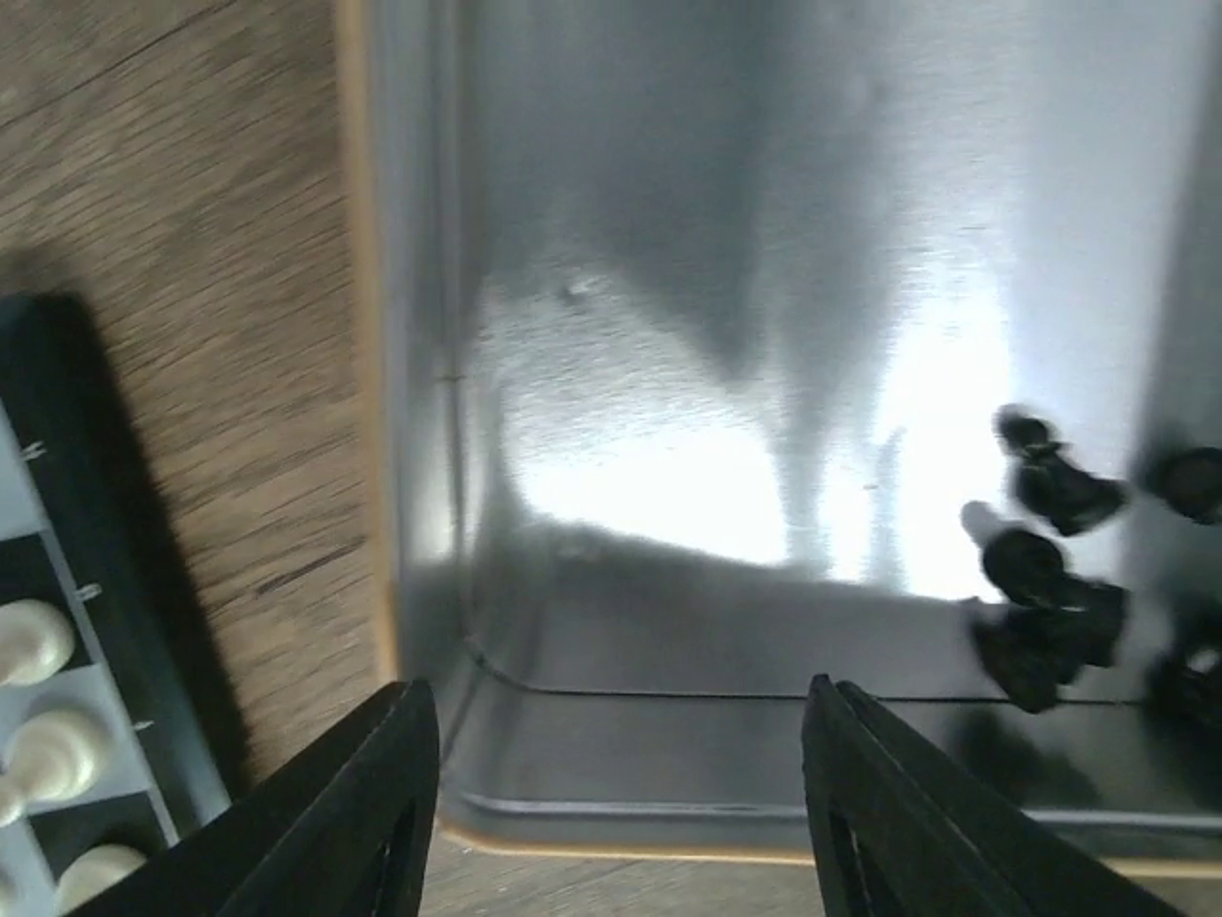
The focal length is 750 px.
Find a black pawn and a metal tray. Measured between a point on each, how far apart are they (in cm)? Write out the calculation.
Black pawn: at (1054, 488), depth: about 15.6 cm
Metal tray: at (728, 266), depth: about 15.5 cm
Gap across the image: about 8.3 cm
Depth gap = 15.6 - 15.5 = 0.1 cm
Straight-line distance = sqrt(gap across the image^2 + depth gap^2) = sqrt(8.3^2 + 0.1^2) = 8.3 cm
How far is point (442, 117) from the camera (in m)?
0.151
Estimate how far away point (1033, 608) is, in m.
0.161
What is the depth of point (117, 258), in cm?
16.0
